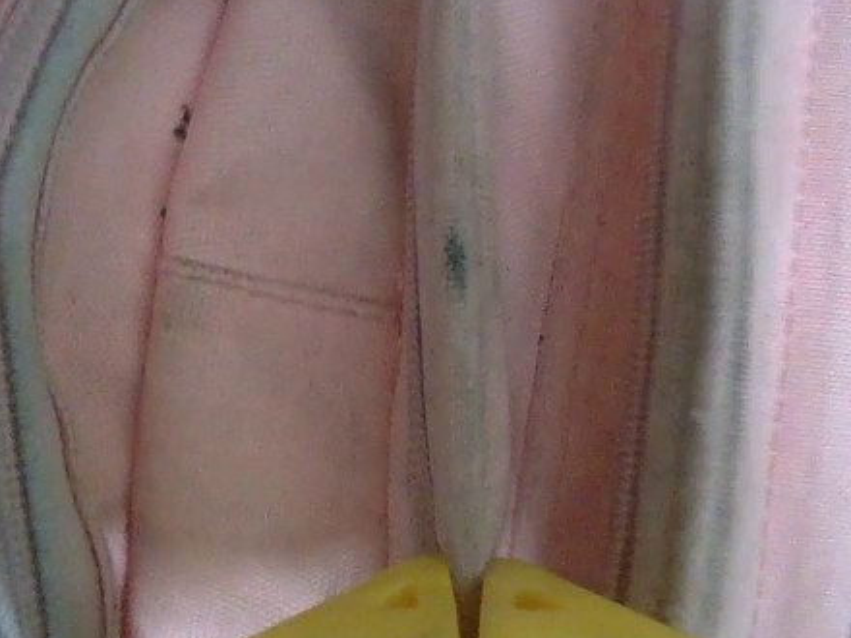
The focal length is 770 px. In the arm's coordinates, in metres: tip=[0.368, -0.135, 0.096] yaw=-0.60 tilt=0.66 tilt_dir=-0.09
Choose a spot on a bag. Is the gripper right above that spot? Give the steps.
Bag: at (304, 122)
Spot straight below the gripper: (381, 543)
Error right in the image ≈ -0.005 m
Error up in the image ≈ 0.059 m
Image right, in the arm's axes = (cos(yaw), sin(yaw)) = (cos(-0.60), sin(-0.60)) = (0.825, -0.565)
Image up, in the arm's axes = (-sin(yaw), cos(yaw)) = (0.565, 0.825)
Move = error right * image right + error up * image up = -0.005 * (0.825, -0.565) + 0.059 * (0.565, 0.825) = (0.029, 0.051) m
New position = tip + move = (0.368, -0.135) + (0.029, 0.051) = (0.397, -0.084) m
Distance to move = sqrt(0.029^2 + 0.051^2) = 0.059 m
Lined up (within 0.02 m)? 0.059 >= 0.02, so no
